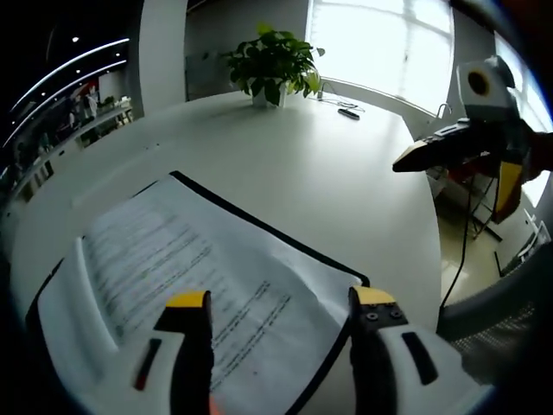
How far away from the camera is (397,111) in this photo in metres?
1.522

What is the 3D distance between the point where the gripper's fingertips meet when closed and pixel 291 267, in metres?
0.033

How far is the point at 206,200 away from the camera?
0.694 ft

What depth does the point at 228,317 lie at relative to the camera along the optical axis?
0.366 feet

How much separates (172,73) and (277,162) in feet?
9.175

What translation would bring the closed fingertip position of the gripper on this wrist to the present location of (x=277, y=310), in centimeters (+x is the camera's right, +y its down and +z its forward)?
(-0.5, 1.8, 0.3)

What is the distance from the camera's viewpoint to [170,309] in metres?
0.072

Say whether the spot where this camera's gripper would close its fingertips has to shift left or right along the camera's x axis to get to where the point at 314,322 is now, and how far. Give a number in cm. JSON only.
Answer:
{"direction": "right", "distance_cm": 2.2}

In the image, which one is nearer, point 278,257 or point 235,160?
point 278,257

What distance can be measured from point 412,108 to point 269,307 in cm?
227.7

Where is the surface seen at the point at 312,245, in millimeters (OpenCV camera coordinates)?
(33, 38, 179)

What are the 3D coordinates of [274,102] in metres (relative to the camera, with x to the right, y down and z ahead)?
(-0.018, -0.355, 0.546)

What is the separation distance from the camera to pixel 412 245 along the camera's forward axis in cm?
18.1

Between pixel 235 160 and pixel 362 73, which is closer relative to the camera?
pixel 235 160

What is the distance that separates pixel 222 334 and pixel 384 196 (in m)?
0.274

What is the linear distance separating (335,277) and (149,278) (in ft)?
0.539

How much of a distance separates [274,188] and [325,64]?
2262mm

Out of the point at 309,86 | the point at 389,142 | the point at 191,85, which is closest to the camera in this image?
the point at 389,142

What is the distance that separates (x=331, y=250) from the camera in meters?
0.176

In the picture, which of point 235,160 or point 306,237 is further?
point 235,160

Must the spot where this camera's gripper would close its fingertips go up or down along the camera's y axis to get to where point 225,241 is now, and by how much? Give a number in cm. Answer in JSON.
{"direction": "up", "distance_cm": 2.6}

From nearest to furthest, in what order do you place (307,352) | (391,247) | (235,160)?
1. (307,352)
2. (391,247)
3. (235,160)

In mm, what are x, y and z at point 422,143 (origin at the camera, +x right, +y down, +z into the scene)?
(141, -63, 131)

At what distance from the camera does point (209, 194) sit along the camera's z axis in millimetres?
226

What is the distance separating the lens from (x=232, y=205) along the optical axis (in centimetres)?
21.4

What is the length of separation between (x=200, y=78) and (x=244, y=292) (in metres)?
3.444

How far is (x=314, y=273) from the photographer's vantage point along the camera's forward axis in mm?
144
